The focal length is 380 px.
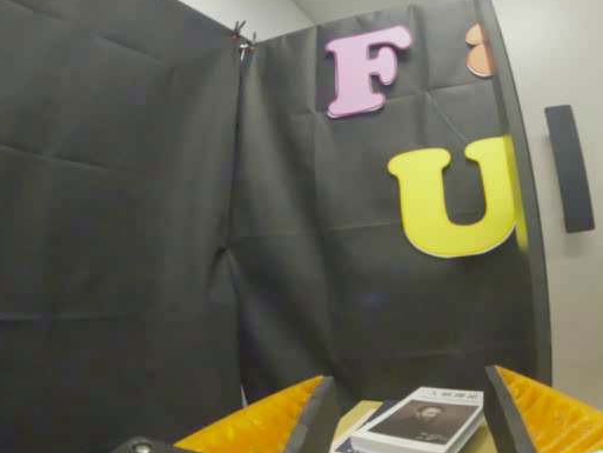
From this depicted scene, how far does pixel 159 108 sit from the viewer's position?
99.4cm

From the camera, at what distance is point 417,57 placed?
99.0 cm

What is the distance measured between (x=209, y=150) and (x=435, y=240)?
0.741m

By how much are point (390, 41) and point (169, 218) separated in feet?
2.926

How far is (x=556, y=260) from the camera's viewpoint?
1.050ft

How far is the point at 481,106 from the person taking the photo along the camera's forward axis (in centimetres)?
87.2

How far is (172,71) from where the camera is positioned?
1029mm

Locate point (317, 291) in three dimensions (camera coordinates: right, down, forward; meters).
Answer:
(0.041, 0.209, 1.058)

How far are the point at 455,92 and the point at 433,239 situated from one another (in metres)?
0.475

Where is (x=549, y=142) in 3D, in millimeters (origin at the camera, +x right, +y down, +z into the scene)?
(254, -97, 317)

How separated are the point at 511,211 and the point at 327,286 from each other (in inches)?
21.66

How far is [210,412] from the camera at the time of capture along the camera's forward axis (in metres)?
0.949

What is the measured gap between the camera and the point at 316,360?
1071mm

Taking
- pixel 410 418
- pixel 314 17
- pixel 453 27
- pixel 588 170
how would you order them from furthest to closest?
pixel 314 17 > pixel 453 27 > pixel 410 418 > pixel 588 170

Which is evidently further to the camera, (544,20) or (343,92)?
(343,92)

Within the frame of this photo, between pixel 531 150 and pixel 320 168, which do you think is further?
pixel 320 168

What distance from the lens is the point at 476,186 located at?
86.4 centimetres

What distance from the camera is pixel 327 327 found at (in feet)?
3.454

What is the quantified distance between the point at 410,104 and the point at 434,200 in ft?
1.091

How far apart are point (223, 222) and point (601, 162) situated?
3.358ft

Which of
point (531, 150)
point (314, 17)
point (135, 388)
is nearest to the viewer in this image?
point (531, 150)

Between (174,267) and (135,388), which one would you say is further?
(174,267)

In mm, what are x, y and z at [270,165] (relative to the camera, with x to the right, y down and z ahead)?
(-98, -209, 1143)
